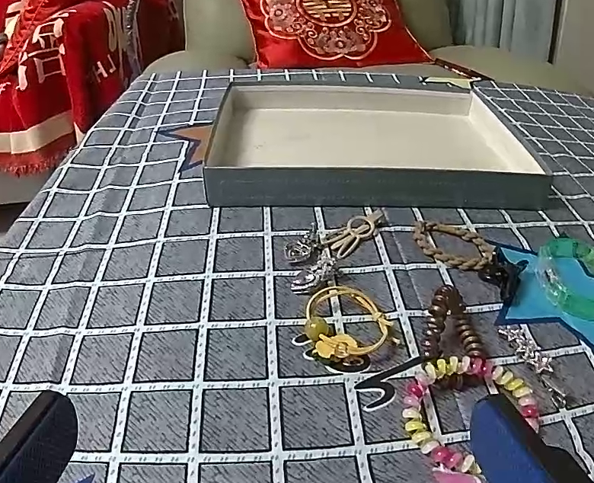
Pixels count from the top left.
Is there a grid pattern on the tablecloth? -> Yes, the tablecloth has a grid of pale lines.
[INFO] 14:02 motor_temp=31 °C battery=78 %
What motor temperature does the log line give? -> 31 °C
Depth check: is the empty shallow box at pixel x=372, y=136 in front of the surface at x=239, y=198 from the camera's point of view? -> No.
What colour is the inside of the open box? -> The inside of the box is off-white.
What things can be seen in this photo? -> There is an open box, several bracelets and hair ties, a checked tablecloth, a red cushion, a red fringed cloth, a sofa and two dark gripper fingers.
